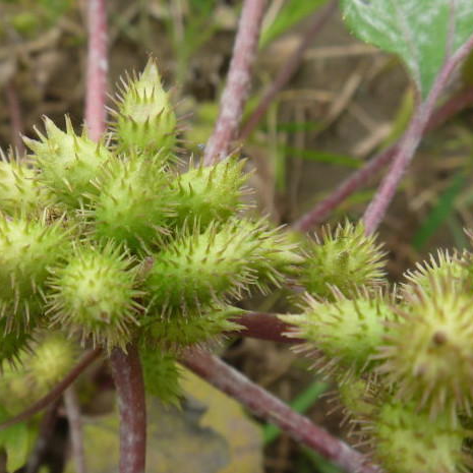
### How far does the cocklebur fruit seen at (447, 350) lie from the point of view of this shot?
Estimated at 0.108 metres.

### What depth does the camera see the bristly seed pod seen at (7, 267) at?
It's 0.121 metres away.

